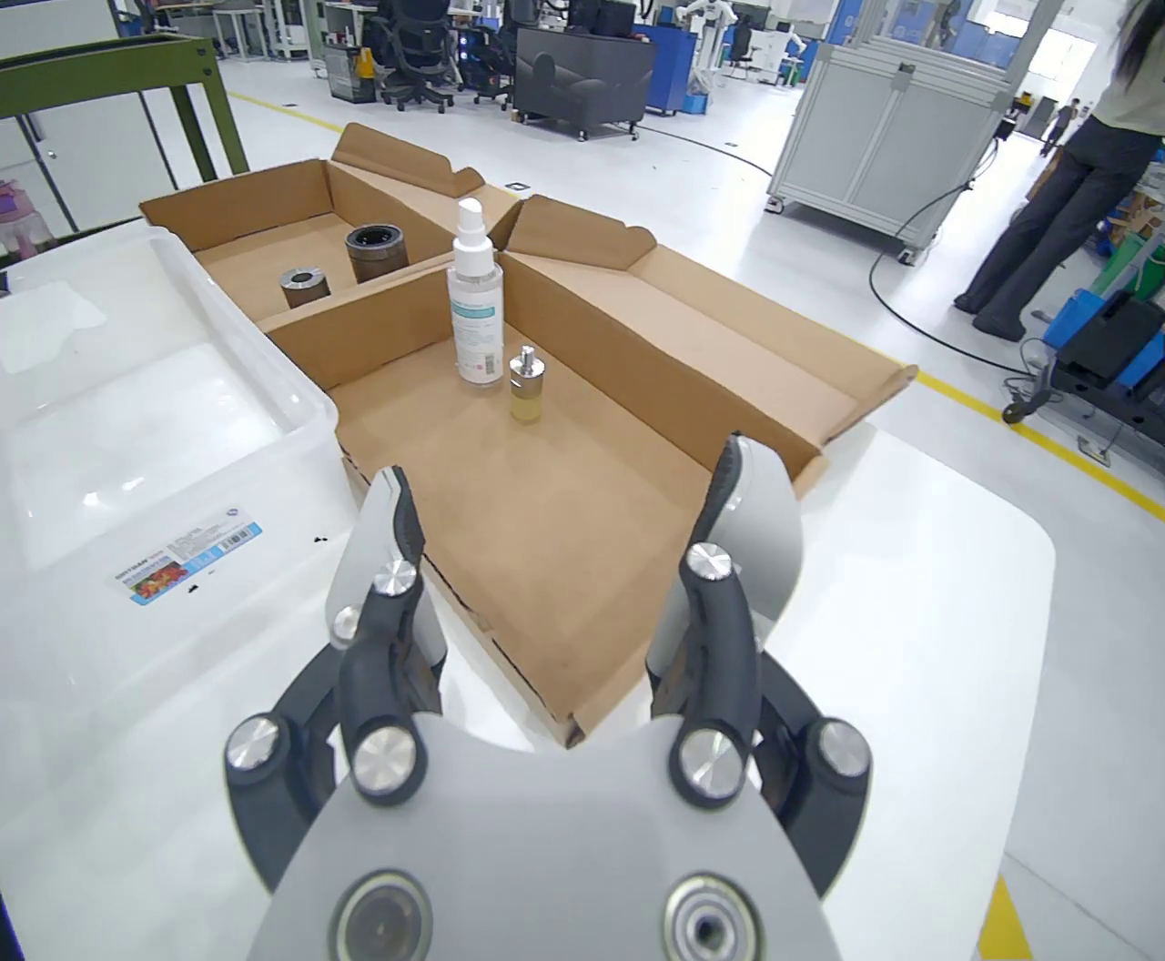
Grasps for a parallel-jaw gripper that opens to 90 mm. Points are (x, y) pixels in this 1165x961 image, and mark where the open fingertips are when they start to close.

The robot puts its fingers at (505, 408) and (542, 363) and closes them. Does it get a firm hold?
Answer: Yes

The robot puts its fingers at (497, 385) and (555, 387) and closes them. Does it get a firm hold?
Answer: Yes

